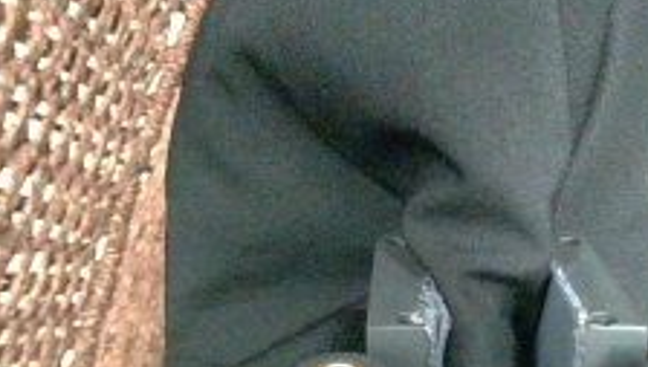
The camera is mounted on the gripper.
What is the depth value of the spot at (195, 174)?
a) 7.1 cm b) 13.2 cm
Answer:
b)
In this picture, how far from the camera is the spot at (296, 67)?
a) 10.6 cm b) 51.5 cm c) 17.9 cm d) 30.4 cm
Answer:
a)
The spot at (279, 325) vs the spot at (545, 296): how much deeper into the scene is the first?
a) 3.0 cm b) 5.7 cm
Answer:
a)
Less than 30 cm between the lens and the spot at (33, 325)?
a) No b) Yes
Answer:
b)
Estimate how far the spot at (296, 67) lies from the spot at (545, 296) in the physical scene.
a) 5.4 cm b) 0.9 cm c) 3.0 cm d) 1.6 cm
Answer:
a)
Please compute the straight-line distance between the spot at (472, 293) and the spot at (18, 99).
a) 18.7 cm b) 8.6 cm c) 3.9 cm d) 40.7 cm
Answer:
a)
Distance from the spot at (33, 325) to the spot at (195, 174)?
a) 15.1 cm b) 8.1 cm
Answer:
a)
